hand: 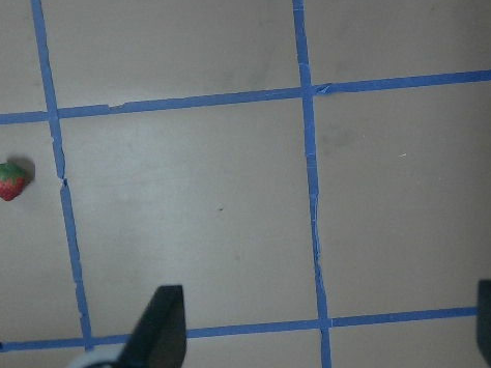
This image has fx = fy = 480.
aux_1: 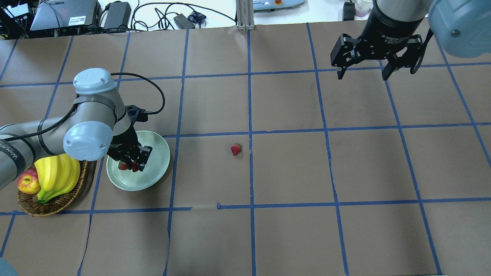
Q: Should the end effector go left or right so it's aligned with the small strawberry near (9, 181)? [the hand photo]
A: To grasp the small strawberry near (9, 181), the jaws have to slide left.
